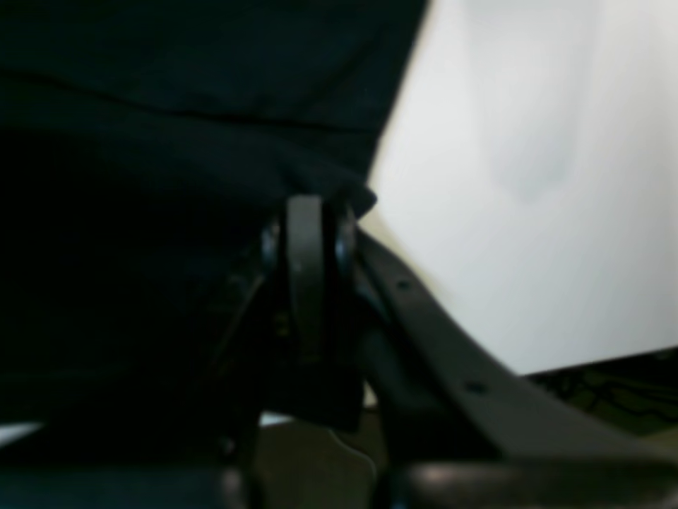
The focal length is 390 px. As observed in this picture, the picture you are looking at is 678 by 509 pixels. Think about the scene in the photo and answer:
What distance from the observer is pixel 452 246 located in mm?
195

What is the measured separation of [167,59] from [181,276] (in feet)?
0.289

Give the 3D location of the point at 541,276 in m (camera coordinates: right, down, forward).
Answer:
(0.107, 0.011, 0.210)

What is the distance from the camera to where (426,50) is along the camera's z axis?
7.86 inches

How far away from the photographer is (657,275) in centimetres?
23.5

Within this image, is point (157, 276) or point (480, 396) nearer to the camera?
point (480, 396)

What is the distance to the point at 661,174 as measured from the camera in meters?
0.243

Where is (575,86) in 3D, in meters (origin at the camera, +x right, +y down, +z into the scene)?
(0.136, -0.097, 0.228)

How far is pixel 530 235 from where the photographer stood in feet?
0.690

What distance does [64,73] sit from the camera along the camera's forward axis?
14.2cm

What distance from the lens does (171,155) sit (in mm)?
146

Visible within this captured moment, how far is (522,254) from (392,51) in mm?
123

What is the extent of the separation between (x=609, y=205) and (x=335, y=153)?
0.551 ft

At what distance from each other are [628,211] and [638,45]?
107 millimetres

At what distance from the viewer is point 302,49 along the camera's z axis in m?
0.172

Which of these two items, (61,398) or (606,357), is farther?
(606,357)

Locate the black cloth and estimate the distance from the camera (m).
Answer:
(116, 106), 0.147 m

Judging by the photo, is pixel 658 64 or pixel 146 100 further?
pixel 658 64
